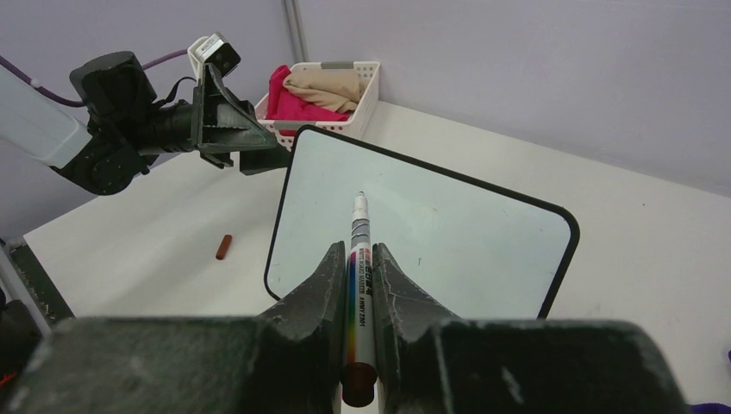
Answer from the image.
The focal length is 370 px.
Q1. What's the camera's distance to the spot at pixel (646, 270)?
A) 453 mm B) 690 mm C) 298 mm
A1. A

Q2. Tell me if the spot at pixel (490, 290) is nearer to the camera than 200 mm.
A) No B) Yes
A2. A

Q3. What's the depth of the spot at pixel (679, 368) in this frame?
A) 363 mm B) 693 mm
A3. A

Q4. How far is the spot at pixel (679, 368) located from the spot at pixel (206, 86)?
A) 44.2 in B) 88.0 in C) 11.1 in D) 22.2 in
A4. D

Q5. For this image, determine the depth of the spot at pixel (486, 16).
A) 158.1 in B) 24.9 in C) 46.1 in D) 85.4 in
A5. B

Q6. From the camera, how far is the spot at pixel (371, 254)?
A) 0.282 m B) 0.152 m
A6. B

